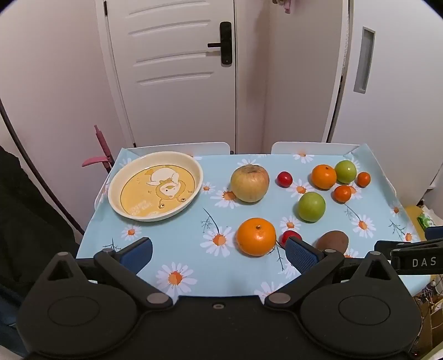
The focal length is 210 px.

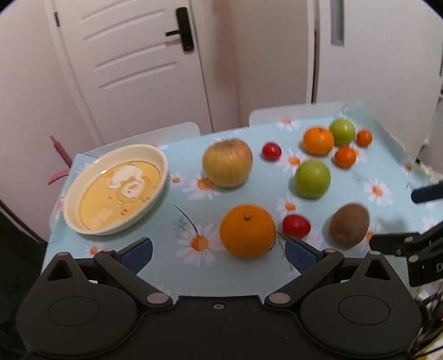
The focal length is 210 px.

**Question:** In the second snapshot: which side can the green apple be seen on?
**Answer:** right

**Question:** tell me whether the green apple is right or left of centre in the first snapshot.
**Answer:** right

